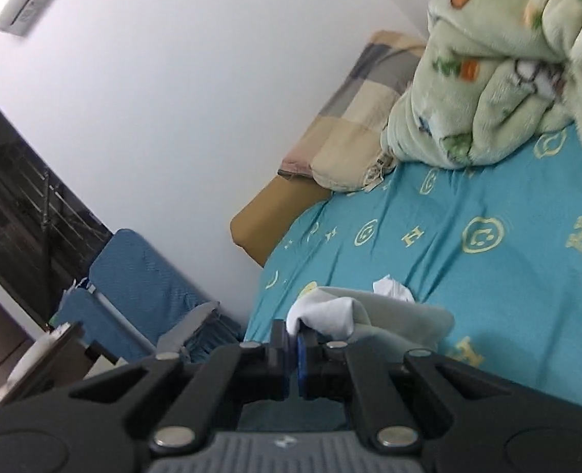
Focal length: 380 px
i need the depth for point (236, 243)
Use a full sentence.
In camera coordinates, point (236, 243) has a depth of 4.8 feet.

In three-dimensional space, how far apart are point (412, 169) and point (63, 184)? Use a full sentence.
A string stretched from point (412, 169) to point (63, 184) would measure 5.0 feet.

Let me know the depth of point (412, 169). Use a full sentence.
Looking through the camera, point (412, 169) is about 3.1 feet away.

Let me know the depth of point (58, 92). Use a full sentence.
Point (58, 92) has a depth from the camera of 4.6 feet.

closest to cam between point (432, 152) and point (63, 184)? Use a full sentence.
Between point (432, 152) and point (63, 184), the one closer to the camera is point (432, 152).

